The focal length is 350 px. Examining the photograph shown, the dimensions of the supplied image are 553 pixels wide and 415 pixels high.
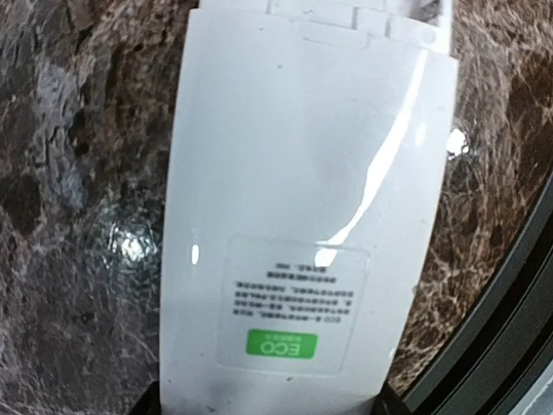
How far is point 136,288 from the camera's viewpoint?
0.085 m

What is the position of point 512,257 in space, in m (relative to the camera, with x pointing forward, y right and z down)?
(0.090, 0.072, 0.015)

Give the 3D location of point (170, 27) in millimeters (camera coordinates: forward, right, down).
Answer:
(72, -24, -42)

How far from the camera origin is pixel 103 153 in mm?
77

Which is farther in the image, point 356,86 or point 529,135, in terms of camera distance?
point 529,135

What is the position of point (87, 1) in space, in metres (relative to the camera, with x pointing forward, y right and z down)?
(0.069, -0.047, -0.052)

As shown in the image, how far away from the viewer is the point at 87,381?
9.1 centimetres

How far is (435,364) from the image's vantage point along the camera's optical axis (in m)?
0.096

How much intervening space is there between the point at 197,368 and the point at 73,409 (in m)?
0.067

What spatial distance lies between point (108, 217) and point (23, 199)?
0.089 feet

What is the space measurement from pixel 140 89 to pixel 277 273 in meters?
0.052

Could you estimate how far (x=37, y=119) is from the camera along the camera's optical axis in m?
0.074

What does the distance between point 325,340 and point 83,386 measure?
3.19 inches

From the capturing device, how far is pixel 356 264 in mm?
67

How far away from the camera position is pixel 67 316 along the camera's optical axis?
86 millimetres

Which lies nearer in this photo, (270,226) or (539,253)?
(270,226)

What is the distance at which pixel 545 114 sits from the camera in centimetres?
8.1

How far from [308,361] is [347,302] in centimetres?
1.6

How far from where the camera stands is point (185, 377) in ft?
0.235

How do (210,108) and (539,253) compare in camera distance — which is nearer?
(210,108)
